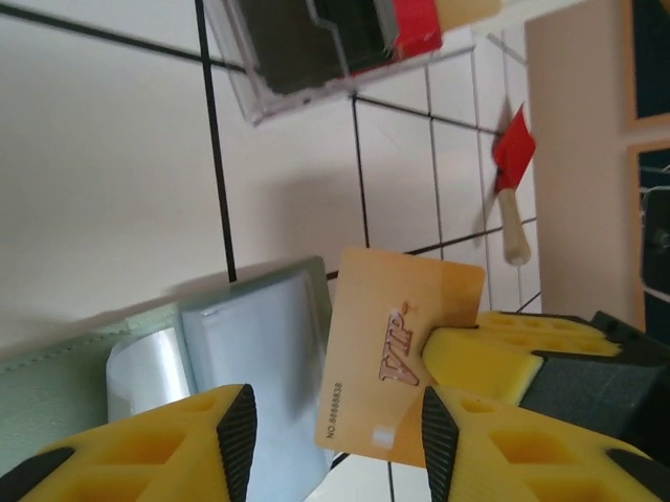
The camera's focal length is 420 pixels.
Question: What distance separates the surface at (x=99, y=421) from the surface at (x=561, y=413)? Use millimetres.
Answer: 149

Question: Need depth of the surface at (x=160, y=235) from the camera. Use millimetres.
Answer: 151

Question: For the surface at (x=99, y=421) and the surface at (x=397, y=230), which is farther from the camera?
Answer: surface at (x=397, y=230)

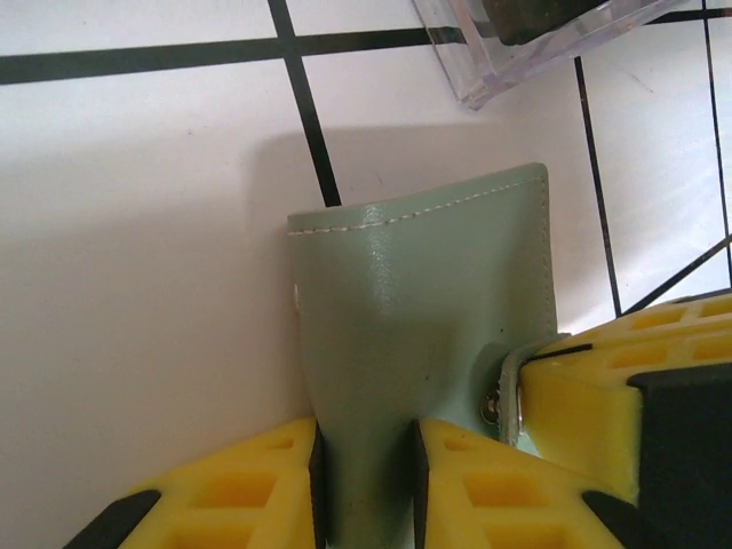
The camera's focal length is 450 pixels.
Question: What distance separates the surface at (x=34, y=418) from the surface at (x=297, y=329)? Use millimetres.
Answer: 45

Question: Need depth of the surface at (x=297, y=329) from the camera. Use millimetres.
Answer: 93

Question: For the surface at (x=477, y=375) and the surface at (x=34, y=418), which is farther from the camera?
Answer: surface at (x=477, y=375)

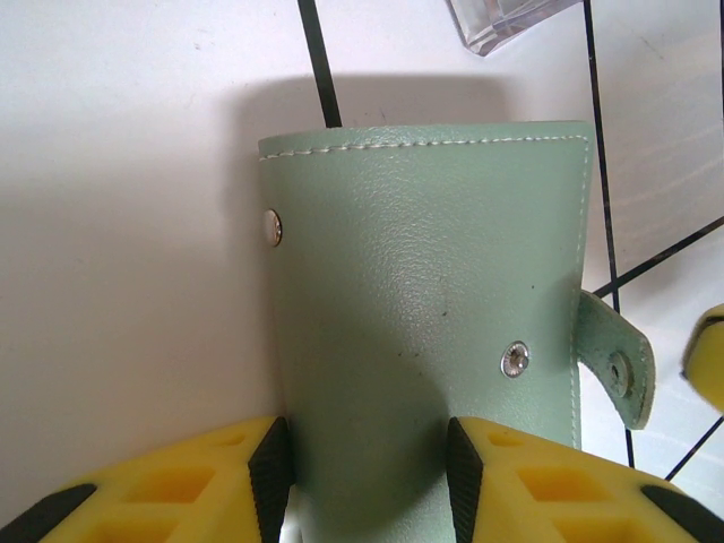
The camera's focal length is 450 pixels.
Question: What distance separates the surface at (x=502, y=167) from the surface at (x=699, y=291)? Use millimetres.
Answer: 167

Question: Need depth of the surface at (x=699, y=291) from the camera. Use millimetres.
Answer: 198

